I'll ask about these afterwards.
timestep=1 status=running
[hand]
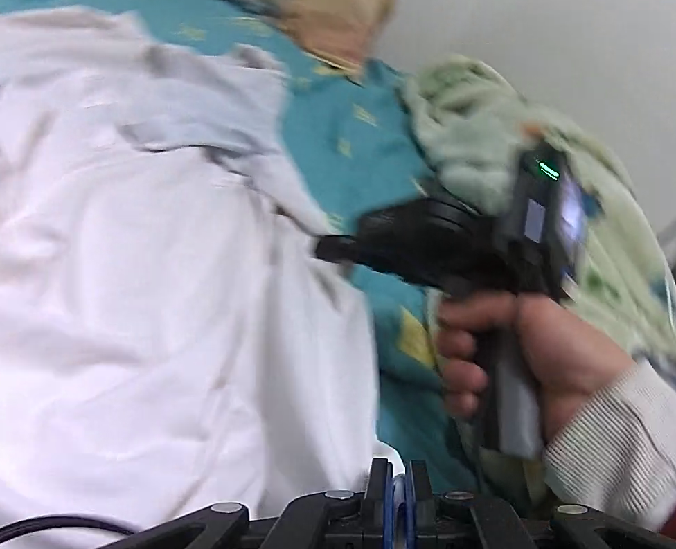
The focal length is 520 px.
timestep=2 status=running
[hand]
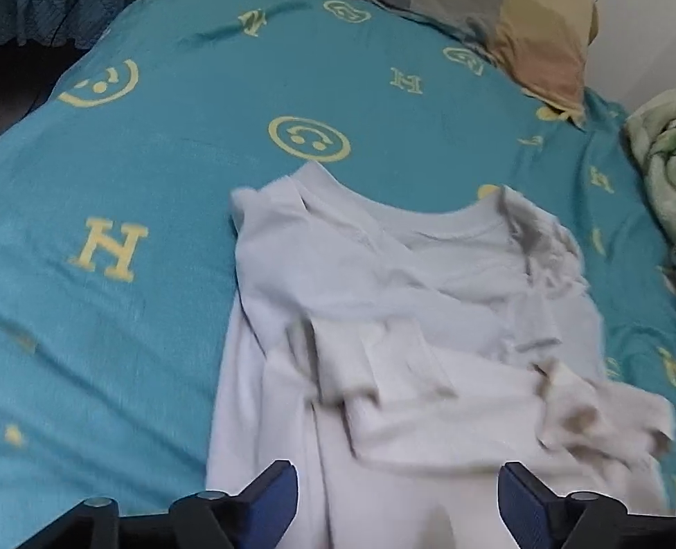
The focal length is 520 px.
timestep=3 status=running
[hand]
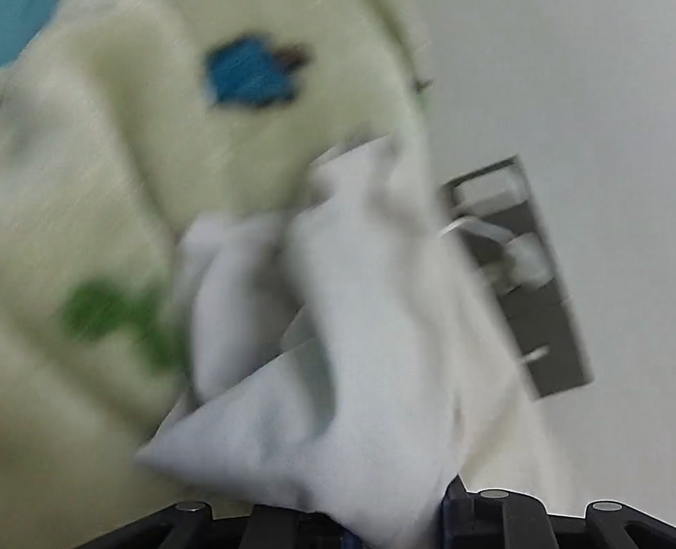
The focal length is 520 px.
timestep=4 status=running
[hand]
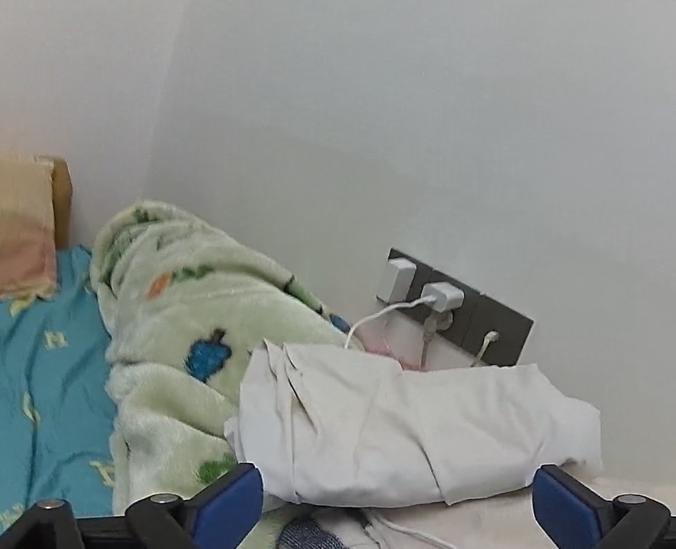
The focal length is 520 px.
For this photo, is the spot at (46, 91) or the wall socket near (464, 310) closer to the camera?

the wall socket near (464, 310)

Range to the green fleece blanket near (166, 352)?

21.4 in

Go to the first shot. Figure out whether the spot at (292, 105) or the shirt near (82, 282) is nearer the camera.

the shirt near (82, 282)

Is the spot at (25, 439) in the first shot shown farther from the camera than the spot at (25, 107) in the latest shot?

no

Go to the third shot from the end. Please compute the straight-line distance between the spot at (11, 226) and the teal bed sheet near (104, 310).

3.9 in

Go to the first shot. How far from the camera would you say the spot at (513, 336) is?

11.0 in

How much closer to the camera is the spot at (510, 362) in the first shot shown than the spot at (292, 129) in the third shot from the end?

6.9 in

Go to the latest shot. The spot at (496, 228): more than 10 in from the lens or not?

yes

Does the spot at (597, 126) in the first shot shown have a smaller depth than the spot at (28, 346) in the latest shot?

no

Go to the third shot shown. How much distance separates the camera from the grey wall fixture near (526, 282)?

20.4 in

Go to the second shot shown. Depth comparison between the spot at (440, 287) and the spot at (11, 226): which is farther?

the spot at (440, 287)

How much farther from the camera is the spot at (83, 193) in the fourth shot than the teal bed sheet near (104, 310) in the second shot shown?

44.1 in

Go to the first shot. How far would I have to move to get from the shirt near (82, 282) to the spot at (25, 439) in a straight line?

3.8 in

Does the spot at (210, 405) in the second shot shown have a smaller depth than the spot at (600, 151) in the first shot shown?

yes

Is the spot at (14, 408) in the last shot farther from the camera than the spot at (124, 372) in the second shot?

yes

